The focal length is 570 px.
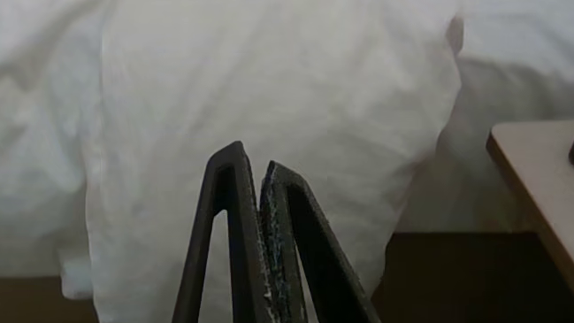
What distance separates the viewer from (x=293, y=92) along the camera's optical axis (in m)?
0.485

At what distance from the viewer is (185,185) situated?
0.469 metres

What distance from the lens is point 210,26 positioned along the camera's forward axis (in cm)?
48.4

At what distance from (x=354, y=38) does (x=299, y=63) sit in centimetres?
5.4

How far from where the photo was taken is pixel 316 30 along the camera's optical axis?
50.0cm

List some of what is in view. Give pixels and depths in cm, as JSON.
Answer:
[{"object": "grey-beige bed plinth", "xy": [1, 309], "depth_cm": 81.8}]

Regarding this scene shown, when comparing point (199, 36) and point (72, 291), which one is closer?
point (199, 36)

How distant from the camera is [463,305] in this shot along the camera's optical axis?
3.012ft

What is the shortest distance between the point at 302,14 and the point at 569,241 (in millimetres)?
272

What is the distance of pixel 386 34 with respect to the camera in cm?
51.1

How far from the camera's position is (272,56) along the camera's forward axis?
0.486 m

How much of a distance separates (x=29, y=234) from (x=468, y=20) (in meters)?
0.474

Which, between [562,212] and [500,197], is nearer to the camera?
[562,212]

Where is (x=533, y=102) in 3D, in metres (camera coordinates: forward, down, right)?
(0.589, -0.056, 0.235)

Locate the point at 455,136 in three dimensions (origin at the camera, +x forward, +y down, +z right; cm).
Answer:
(59.8, -2.3, 16.6)

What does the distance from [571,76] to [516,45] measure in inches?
2.41

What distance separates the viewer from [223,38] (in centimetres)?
48.2

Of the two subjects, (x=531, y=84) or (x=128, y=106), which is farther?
(x=531, y=84)
